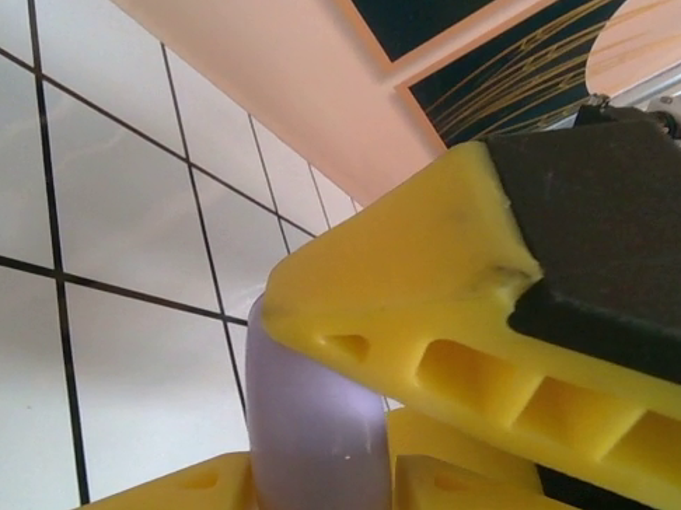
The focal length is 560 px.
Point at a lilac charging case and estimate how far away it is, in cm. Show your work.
Pixel: (320, 464)
Opposite edges: (249, 443), (386, 431)
Size in pixels = √((386 − 249)² + (443 − 431)²) = 138 px
Actual size ≈ 1.9 cm
Distance = focal length × actual size ÷ size in pixels = 560 × 1.9 ÷ 138 = 7.7 cm
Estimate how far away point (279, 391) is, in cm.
7.5
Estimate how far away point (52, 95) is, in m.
0.24
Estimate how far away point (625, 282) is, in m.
0.06
